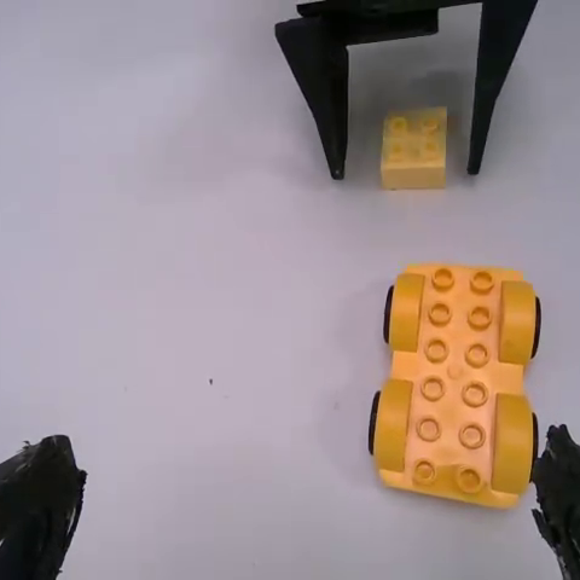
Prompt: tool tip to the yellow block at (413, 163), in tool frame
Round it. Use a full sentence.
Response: The end effector reaches the yellow block at (413, 163) with its fingertips after moving 5 cm to the right, 3 cm up and 17 cm forward.

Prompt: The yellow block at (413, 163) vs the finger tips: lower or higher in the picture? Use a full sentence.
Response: The yellow block at (413, 163) is higher in the picture.

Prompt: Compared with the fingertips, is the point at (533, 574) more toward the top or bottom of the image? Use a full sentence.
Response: The point at (533, 574) is closer to the bottom edge than the fingertips.

